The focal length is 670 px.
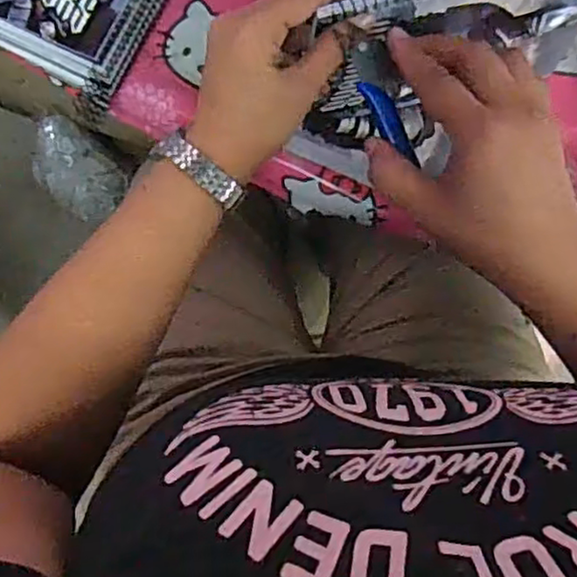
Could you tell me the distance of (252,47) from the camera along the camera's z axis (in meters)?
0.353

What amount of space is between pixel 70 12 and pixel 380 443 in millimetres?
399

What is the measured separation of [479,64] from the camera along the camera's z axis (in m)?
0.337

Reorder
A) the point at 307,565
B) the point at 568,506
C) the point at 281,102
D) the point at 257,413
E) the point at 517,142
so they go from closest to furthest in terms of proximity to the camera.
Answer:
the point at 307,565 < the point at 568,506 < the point at 257,413 < the point at 517,142 < the point at 281,102

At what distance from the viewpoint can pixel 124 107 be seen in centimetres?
55.0

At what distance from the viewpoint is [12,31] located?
48.3 cm

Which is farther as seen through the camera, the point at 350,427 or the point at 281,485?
the point at 350,427

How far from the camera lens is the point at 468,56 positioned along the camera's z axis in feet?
1.115

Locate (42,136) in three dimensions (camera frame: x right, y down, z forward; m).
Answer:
(-0.419, -0.258, 1.094)

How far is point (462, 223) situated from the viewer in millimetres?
347

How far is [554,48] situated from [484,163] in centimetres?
23.2

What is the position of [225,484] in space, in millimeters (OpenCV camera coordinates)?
(-22, 68, 237)

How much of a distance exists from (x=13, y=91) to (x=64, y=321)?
1059 mm

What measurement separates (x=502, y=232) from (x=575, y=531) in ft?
0.509

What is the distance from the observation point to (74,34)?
18.84 inches

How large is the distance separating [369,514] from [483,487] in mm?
44

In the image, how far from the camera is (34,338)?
33.4cm

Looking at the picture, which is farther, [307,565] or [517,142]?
[517,142]

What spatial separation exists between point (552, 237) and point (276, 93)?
162mm

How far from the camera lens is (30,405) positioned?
325mm

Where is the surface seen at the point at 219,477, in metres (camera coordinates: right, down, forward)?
(-0.025, 0.066, 0.240)

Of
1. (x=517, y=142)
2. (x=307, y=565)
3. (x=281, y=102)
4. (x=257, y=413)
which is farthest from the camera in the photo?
(x=281, y=102)

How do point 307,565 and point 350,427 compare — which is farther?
point 350,427
